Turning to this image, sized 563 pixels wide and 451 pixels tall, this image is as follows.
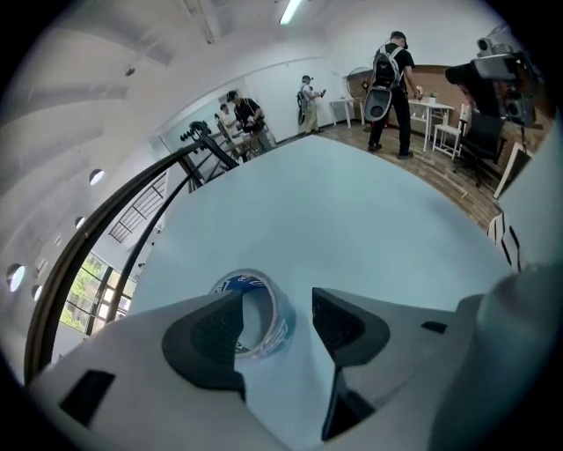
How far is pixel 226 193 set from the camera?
0.46 m

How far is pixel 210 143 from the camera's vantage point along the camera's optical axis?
2.924 ft

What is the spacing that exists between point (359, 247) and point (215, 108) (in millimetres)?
6070

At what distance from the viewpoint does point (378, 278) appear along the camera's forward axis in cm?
13.4

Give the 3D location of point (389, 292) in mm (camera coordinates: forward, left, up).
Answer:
(119, -125, -77)

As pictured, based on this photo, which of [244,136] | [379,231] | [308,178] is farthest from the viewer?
[244,136]

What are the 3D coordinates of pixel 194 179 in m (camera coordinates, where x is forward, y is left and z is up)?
(1.040, 0.769, 0.412)

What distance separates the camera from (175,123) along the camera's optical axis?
11.574 feet

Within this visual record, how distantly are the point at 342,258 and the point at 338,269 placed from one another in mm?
18

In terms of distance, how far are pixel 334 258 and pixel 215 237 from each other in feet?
0.88

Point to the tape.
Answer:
[259, 303]

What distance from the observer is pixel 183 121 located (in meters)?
3.58

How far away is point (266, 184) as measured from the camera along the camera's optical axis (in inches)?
15.35

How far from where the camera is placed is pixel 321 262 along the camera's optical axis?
17.7cm

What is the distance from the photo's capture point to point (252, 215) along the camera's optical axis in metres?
0.31

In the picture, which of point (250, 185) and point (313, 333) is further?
point (250, 185)

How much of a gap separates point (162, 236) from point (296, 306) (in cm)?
63.5

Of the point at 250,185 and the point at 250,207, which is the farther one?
the point at 250,185
